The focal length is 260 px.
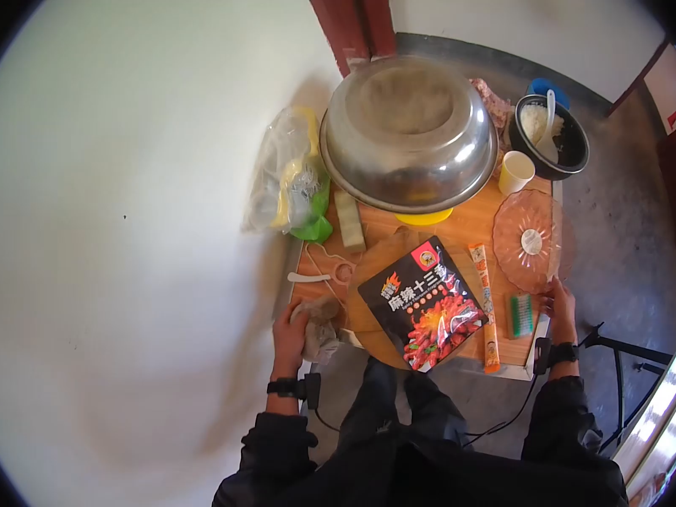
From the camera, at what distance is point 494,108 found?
1.483 feet

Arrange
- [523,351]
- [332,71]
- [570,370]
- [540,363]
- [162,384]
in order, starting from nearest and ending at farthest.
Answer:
[570,370] < [540,363] < [162,384] < [523,351] < [332,71]

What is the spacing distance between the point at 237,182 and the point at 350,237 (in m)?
0.261

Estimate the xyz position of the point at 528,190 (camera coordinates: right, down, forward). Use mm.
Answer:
(447, -153, 478)

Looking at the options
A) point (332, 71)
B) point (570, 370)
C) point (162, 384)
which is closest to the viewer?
point (570, 370)

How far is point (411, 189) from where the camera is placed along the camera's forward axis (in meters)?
0.430

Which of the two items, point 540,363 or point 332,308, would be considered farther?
point 332,308

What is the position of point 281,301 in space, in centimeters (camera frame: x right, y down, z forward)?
(-14.5, 12.2, 64.7)

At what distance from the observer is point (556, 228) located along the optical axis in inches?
18.49

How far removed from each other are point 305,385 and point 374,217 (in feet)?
1.274

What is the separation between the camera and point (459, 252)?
36.4 cm

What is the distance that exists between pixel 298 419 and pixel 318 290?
11.54 inches

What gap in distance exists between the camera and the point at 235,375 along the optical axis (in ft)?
1.613

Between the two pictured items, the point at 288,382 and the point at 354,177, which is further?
the point at 354,177

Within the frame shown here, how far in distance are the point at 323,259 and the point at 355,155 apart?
0.267 meters

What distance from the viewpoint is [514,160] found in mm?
423

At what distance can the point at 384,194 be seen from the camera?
0.450 metres

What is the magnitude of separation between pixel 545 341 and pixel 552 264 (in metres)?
0.224

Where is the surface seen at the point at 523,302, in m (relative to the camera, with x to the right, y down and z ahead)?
(0.403, 0.102, 0.453)

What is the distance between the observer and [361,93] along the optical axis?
0.377 metres

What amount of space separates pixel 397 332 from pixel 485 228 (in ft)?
1.143

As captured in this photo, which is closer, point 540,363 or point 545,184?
point 540,363

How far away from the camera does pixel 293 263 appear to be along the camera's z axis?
64.2cm
